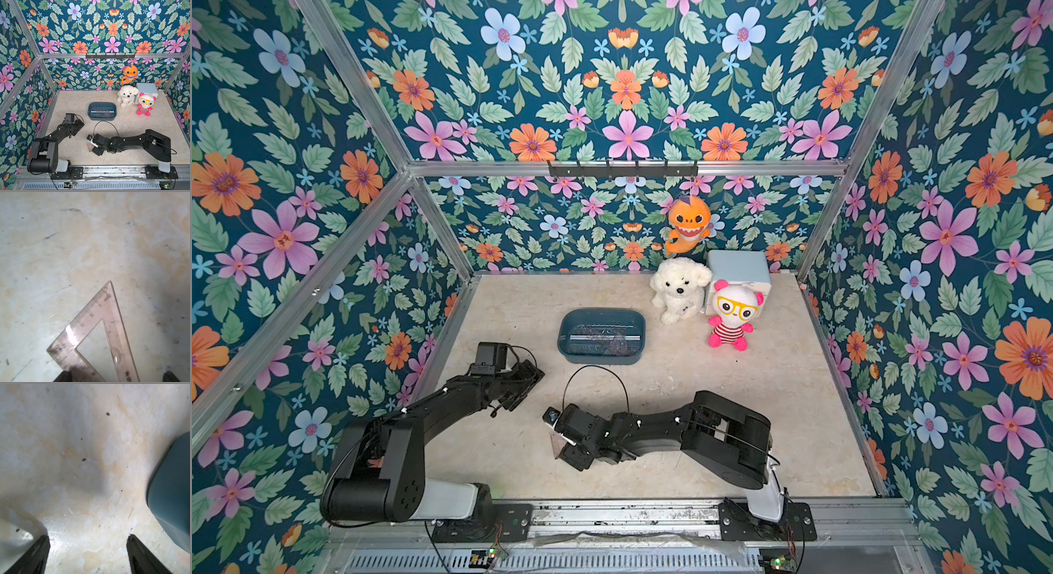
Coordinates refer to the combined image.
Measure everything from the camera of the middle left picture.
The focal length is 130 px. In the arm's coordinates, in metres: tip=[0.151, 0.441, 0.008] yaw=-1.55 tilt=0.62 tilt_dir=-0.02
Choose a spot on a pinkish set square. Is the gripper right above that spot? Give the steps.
Pinkish set square: pixel (91, 314)
Where the gripper would land: (115, 379)
Offset right in the picture ~ -0.018 m
Offset up in the picture ~ 0.044 m
Picture right, in the arm's axes = (cos(yaw), sin(yaw)) = (cos(-1.55), sin(-1.55)) = (0.021, -1.000)
Picture up, in the arm's axes = (-sin(yaw), cos(yaw)) = (1.000, 0.021)
Move = offset right * picture right + offset up * picture up = -0.018 * (0.021, -1.000) + 0.044 * (1.000, 0.021) = (0.044, 0.019) m
Target = tip + move = (0.151, 0.441) + (0.044, 0.019) = (0.195, 0.460) m
Distance to move = sqrt(0.044**2 + 0.019**2) = 0.048 m
Lined up (within 0.02 m)? 0.048 >= 0.02, so no
